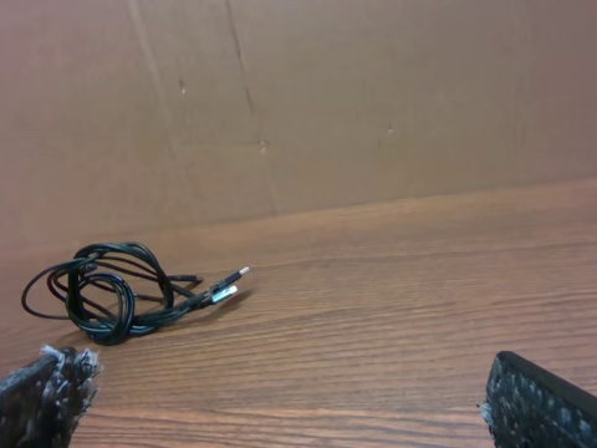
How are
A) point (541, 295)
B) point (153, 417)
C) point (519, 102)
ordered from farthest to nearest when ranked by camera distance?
point (519, 102)
point (541, 295)
point (153, 417)

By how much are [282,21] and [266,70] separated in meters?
0.067

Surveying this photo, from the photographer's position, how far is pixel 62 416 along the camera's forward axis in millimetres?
81

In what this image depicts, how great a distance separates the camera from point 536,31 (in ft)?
1.629

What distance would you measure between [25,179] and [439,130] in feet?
2.323

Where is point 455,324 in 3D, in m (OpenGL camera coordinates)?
(0.139, -0.088, -0.358)

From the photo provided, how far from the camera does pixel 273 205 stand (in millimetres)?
658

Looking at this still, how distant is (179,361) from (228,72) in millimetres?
399

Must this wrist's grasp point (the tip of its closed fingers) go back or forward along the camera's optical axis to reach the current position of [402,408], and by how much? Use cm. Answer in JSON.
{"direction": "forward", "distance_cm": 19.9}

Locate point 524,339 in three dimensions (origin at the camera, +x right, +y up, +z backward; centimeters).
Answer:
(18.3, -9.3, -32.8)

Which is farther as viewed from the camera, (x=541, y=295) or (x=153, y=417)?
(x=541, y=295)

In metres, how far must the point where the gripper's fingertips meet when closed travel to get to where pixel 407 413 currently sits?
0.232

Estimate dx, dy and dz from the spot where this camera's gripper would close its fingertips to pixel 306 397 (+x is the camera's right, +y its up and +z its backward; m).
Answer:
(0.008, -0.103, -0.225)

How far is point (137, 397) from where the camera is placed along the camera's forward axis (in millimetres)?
355

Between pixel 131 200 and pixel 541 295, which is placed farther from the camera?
pixel 131 200

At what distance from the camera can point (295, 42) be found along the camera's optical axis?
547 mm

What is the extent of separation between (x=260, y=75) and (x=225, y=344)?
374 mm

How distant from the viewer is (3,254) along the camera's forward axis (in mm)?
762

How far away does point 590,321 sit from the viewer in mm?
330

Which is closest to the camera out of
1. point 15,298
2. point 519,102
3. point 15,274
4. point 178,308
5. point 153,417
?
point 153,417

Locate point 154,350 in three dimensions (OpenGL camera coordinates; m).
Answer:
(-0.146, -0.129, -0.409)

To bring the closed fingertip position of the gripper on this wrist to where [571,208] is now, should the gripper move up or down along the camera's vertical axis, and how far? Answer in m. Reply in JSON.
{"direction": "up", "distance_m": 0.053}

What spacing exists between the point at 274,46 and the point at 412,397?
46.6cm

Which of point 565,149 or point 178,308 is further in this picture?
point 565,149

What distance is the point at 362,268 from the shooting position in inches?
18.51

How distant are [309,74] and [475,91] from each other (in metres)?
0.225

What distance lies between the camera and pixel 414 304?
393 mm
